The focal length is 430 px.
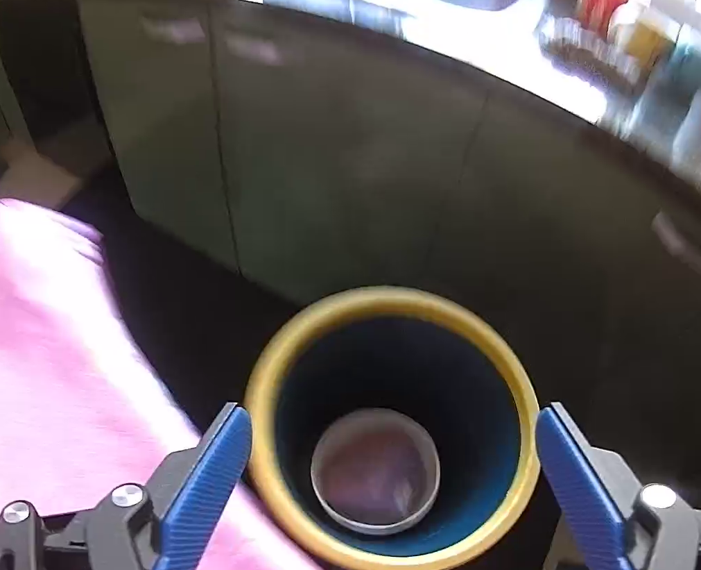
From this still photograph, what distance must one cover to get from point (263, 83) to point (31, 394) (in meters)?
0.510

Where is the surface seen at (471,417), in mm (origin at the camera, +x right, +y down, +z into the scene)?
(115, 128, 386)

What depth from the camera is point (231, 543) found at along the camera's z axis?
202 millimetres

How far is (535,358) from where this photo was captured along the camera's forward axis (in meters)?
0.746

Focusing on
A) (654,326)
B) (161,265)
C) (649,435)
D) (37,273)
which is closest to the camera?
(37,273)

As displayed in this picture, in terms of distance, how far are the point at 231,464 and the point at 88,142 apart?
148.5 cm

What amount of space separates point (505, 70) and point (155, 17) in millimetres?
555

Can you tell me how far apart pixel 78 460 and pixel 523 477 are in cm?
31.7

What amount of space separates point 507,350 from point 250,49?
0.515 m

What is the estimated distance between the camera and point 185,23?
0.537 metres

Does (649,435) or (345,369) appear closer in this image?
(345,369)

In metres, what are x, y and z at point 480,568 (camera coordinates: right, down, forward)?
(0.276, 0.636, 0.770)

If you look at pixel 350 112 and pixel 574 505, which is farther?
pixel 350 112

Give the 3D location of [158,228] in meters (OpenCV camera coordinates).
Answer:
(-0.555, -0.165, 1.135)

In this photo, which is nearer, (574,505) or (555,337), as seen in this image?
(574,505)

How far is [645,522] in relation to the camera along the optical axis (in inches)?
2.19

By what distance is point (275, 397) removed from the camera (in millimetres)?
304

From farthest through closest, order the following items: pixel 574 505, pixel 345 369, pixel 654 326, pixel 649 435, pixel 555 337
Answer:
1. pixel 649 435
2. pixel 555 337
3. pixel 654 326
4. pixel 345 369
5. pixel 574 505

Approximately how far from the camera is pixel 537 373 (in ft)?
2.562

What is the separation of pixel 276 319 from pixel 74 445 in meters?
0.804

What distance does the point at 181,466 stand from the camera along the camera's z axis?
0.081 m

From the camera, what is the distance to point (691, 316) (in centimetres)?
47.5

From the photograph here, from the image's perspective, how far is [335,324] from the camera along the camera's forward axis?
1.139 feet
